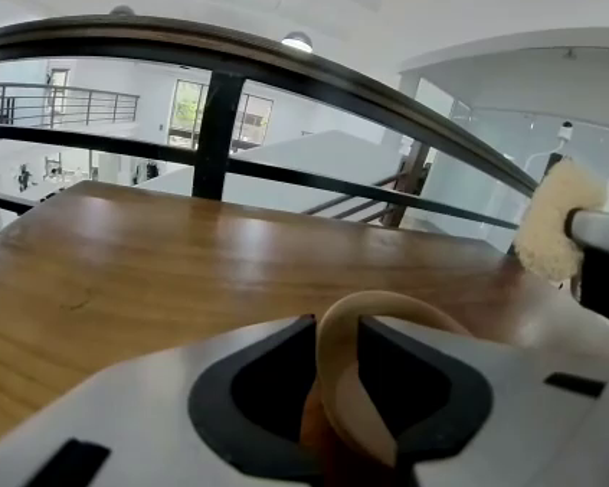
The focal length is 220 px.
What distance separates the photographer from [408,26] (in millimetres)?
1857

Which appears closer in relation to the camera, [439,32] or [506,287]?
[506,287]

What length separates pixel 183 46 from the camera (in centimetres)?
25.8

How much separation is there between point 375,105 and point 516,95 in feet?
13.093

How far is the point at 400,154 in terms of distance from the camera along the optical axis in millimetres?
2192

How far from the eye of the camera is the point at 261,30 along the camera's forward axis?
13.347 ft

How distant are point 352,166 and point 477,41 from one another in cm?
174.3

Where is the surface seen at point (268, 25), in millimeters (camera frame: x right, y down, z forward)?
(-1081, -5262, 3750)

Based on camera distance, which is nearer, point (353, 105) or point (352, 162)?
point (353, 105)

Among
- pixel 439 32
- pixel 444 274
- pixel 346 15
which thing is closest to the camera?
pixel 444 274

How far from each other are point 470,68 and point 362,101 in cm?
349.7

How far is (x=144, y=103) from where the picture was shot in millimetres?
5440

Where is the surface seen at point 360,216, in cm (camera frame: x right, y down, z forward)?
(64.6, -30.2, 243.0)

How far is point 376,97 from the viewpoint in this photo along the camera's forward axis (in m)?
0.365

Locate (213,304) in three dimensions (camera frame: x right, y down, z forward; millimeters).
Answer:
(-77, 53, 180)

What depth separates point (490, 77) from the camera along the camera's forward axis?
187.1cm

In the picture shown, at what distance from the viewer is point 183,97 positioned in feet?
19.178

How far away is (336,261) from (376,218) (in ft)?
7.958

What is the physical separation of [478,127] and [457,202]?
4.941ft

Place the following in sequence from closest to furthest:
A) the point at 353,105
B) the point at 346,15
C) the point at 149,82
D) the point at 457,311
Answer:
1. the point at 457,311
2. the point at 353,105
3. the point at 346,15
4. the point at 149,82

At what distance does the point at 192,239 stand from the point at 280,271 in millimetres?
110

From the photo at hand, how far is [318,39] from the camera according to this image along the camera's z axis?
3909 millimetres

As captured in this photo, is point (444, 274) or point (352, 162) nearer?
point (444, 274)
